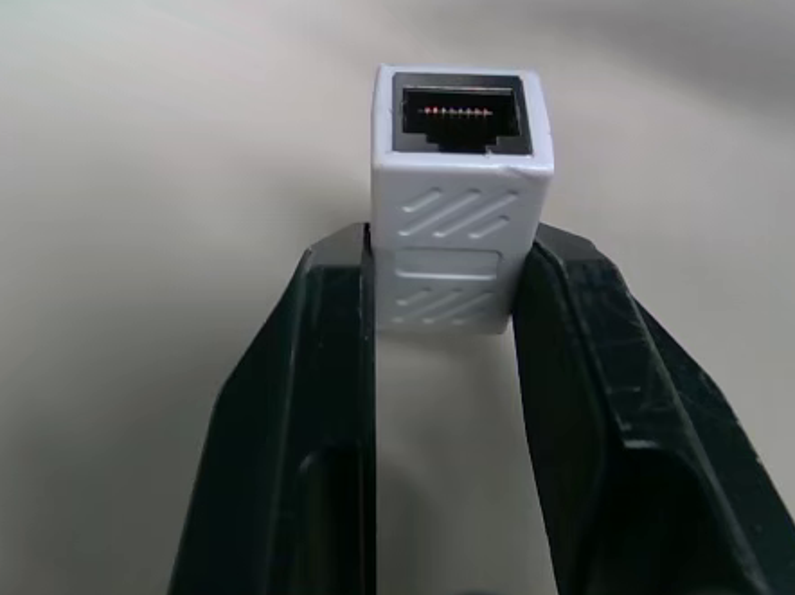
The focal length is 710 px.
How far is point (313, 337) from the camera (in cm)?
6.9
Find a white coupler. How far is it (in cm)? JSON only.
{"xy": [457, 195], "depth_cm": 8.2}
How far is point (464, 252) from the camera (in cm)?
8.8
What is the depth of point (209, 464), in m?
0.061
